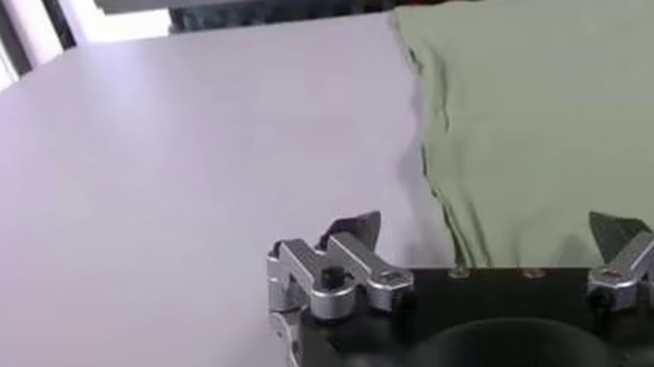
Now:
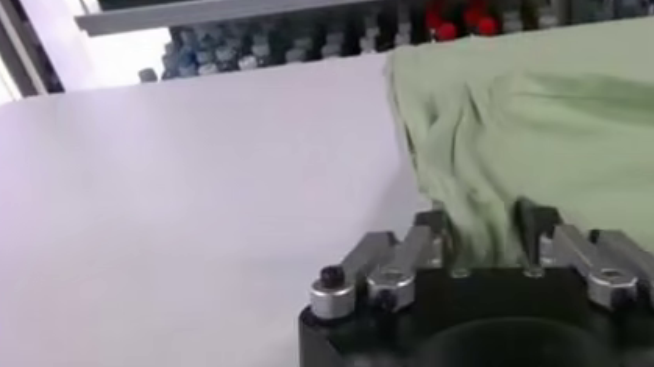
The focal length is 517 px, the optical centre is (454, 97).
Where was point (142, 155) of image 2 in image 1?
[204, 71]
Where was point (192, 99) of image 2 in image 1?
[233, 39]
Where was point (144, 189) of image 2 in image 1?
[211, 89]
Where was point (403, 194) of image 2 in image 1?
[393, 88]
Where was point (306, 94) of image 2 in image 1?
[320, 36]
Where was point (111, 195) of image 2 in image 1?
[188, 92]
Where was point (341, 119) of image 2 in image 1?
[347, 50]
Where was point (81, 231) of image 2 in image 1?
[173, 110]
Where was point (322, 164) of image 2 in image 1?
[336, 74]
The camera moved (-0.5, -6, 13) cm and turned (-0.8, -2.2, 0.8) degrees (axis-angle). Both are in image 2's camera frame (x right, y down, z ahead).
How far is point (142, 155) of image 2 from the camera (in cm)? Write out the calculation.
Same point in image 1: (204, 71)
Lens distortion: small
Corrected for the turn = (204, 71) rotated by (0.8, 2.2, -0.8) degrees = (228, 68)
Parallax in y = 68 - 155 = -87 px
Pixels from centre = 68 - 97 = -29 px
Depth = (focal length × move down - pixels from centre × move ahead) / parallax = (517 × (-6) - (-29) × 13) / (-87) = (-3102 - (-377)) / (-87) = -2725 / (-87) = 31.3 cm
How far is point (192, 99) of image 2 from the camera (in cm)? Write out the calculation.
Same point in image 1: (233, 39)
Lens distortion: small
Corrected for the turn = (233, 39) rotated by (0.8, 2.2, -0.8) degrees = (255, 36)
Parallax in x = 255 - 192 = 63 px
Pixels from centre = 255 - 454 = -199 px
Depth = (focal length × move right - pixels from centre × move ahead) / parallax = (517 × (-0.5) - (-199) × 13) / 63 = (-258.5 - (-2587)) / 63 = 2328.5 / 63 = 37.0 cm
